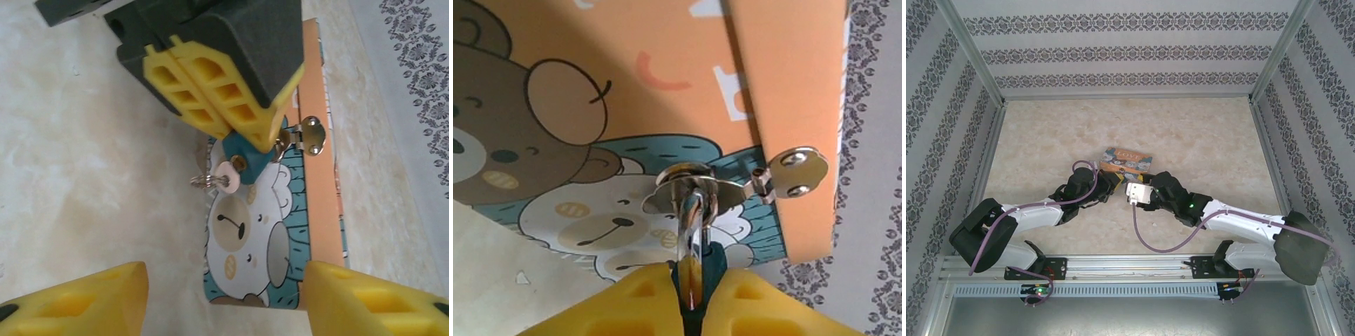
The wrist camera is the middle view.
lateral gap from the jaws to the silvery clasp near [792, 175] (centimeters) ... 1.9 right
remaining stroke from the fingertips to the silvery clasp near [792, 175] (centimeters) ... 0.8
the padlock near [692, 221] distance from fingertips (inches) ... 0.8
